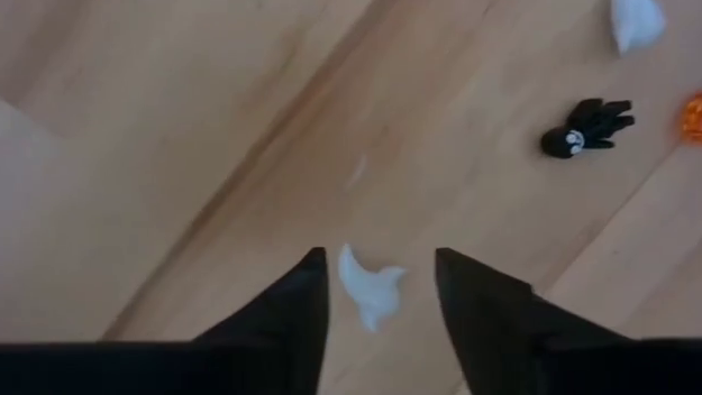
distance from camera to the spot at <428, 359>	16 cm
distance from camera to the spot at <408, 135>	14 cm
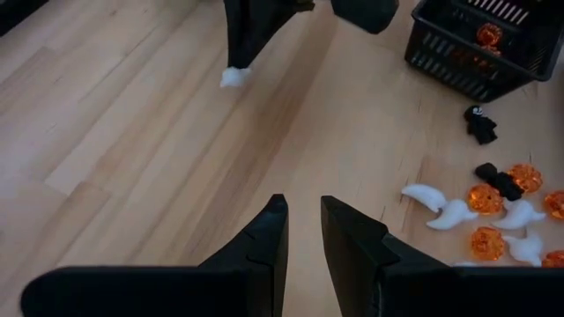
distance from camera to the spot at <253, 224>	8 cm
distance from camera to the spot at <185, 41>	27 cm
